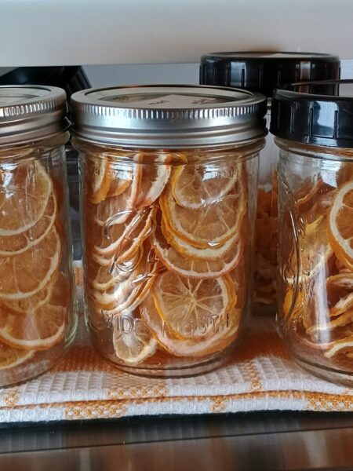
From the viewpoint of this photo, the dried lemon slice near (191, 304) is 18.6 inches away.
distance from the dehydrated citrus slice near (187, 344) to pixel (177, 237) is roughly 2.3 inches
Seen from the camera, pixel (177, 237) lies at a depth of 18.0 inches.
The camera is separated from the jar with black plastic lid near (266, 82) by 20.4 inches.
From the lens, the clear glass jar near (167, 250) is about 18.2 inches away.
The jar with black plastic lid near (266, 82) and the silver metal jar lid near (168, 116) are 4.0 inches apart.
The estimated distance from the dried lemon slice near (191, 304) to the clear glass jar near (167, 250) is 1.3 inches.
